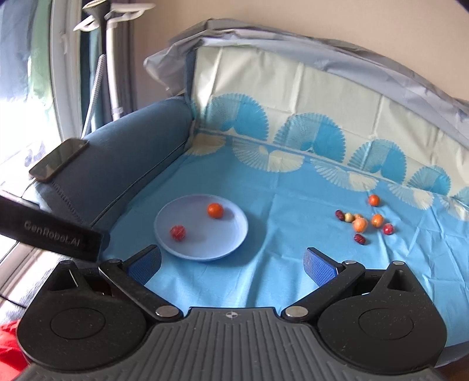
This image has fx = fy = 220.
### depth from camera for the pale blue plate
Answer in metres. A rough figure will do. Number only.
0.44

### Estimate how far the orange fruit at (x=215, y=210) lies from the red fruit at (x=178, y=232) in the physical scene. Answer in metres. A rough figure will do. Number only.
0.10

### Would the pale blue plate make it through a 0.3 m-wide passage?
yes

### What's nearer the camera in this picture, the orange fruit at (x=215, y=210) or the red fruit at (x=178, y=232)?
red fruit

